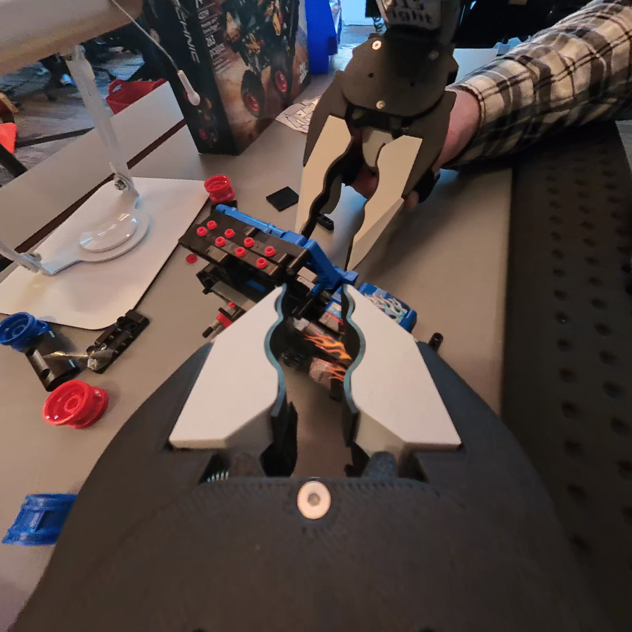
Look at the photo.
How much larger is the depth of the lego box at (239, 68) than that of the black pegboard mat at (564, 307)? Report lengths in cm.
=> Something like 14.8 centimetres.
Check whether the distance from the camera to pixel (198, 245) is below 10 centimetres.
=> No
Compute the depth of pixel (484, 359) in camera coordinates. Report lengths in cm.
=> Roughly 19.5 centimetres.
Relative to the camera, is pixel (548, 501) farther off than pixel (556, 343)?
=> No
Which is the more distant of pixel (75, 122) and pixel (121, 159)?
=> Pixel (75, 122), it's more distant.
